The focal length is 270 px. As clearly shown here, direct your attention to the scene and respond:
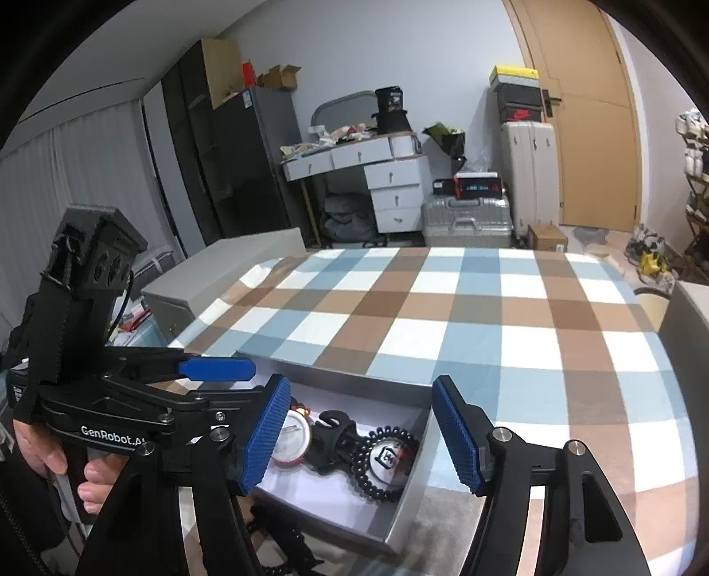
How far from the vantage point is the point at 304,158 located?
1639mm

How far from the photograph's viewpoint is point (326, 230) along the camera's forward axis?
198.1cm

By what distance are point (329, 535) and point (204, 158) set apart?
2.774m

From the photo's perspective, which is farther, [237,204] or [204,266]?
[237,204]

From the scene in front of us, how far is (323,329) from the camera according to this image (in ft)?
1.137

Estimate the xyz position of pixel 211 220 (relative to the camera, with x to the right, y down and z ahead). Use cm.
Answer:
(-153.3, -88.8, 237.8)

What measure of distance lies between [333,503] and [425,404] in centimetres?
9.7

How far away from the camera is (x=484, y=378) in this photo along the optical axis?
0.737 ft

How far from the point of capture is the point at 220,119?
5.258 feet

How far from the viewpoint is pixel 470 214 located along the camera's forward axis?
4.052 ft

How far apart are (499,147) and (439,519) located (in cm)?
207.2

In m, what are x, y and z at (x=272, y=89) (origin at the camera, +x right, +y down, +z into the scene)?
(-0.709, -1.719, 1.554)

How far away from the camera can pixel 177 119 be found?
1.772 m

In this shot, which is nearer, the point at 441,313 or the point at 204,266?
the point at 441,313

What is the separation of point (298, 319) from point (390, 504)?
11.13 inches

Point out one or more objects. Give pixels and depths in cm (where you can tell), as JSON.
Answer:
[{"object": "black beaded bracelet", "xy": [386, 461]}, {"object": "badge", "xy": [290, 437], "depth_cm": 17.9}]

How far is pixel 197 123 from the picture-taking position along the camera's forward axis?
1.739m

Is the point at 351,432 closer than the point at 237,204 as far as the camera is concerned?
Yes
